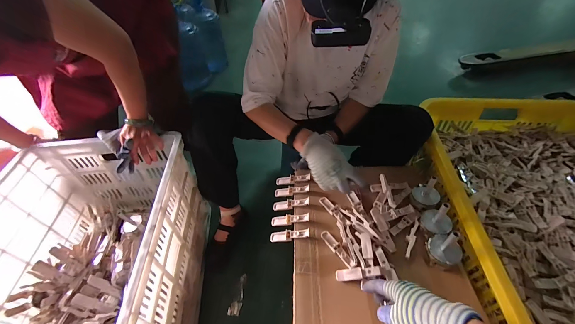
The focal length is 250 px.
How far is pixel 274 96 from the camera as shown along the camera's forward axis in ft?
2.33

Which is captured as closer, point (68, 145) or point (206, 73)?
point (68, 145)

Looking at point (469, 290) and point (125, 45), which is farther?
point (125, 45)

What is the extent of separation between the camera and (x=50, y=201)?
80.2 cm

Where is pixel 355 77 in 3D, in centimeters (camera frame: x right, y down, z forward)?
(21.3, -26.3, 76.9)

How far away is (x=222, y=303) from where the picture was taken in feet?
2.66

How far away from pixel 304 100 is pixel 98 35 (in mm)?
547

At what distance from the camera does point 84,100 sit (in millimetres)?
778

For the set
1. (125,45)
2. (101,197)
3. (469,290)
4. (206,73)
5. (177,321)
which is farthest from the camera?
(206,73)

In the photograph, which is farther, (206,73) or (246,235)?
(206,73)

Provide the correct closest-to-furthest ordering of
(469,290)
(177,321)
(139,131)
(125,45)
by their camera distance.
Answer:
(469,290) → (125,45) → (177,321) → (139,131)

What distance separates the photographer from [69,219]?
34.20 inches

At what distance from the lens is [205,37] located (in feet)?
5.89

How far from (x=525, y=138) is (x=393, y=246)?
0.71 metres

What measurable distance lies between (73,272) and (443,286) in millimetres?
984

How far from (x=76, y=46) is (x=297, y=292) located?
2.195ft

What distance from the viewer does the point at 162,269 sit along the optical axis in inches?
23.26

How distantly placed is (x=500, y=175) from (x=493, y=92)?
1.41 metres

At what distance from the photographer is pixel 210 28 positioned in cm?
179.6

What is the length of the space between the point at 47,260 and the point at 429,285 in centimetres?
107.2

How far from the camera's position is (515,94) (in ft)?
5.34

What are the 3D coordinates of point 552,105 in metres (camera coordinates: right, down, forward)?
(0.913, -0.195, 0.848)

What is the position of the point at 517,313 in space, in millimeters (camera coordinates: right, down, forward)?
(385, 254, 412)
